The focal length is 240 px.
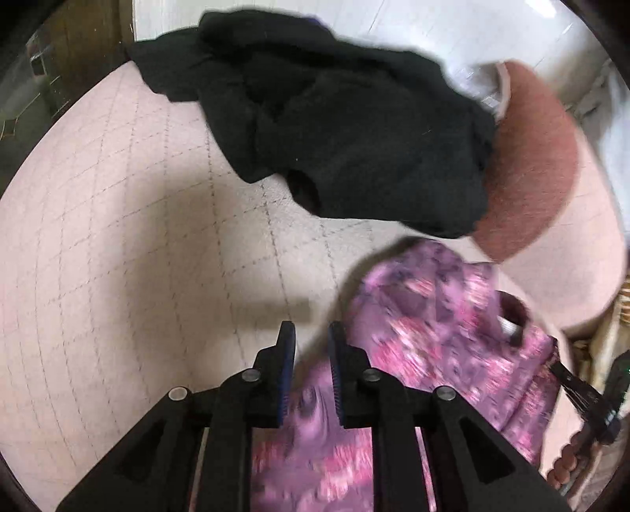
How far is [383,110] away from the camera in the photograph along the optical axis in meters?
0.143

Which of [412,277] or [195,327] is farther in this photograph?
[412,277]

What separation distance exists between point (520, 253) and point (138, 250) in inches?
18.17

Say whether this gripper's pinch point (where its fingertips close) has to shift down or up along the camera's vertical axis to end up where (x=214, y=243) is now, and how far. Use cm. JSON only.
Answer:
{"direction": "up", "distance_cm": 4.8}

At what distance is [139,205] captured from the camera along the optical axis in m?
0.142

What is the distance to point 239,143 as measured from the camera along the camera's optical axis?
6.57 inches

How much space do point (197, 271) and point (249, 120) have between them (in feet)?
0.423

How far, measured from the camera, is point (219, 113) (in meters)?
0.168

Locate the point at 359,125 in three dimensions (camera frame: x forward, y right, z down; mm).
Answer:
(140, 31, -92)

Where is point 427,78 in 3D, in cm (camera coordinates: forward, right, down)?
(14.8, 10.1, -16.4)

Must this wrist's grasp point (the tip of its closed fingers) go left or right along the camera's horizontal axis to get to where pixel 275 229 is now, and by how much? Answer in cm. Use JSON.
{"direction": "left", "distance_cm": 2.6}

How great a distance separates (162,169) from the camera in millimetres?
154

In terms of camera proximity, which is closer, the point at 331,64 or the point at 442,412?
the point at 442,412

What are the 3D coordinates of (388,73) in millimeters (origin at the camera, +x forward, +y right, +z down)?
(144, 61, -155)

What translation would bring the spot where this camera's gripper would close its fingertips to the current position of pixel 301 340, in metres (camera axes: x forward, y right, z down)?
(0.016, -0.007, 0.013)

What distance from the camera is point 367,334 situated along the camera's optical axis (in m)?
0.136

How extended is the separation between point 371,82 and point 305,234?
0.426 feet

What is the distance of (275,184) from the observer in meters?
0.175

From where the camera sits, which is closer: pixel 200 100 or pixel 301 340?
pixel 301 340

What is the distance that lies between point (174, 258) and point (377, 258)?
0.146 m

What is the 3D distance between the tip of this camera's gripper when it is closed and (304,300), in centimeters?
2.9

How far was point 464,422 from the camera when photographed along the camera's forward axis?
0.051 m

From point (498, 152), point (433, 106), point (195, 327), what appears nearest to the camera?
point (195, 327)

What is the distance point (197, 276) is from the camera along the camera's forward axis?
5.52 inches

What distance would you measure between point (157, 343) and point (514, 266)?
0.412 metres

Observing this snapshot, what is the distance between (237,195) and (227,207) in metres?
0.012

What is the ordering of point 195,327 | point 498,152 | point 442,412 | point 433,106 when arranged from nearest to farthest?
point 442,412 → point 195,327 → point 433,106 → point 498,152
